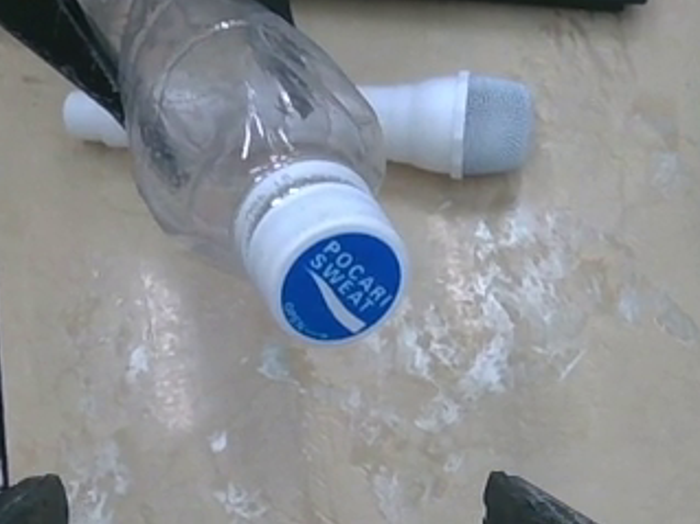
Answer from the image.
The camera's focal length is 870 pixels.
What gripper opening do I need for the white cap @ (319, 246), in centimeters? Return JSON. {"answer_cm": 2.9}
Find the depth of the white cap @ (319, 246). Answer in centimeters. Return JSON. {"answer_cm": 16.4}
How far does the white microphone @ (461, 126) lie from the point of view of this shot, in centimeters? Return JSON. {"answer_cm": 38.9}
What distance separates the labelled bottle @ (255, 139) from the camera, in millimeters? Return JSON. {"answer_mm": 182}
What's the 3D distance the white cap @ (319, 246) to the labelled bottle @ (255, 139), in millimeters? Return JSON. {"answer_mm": 34}
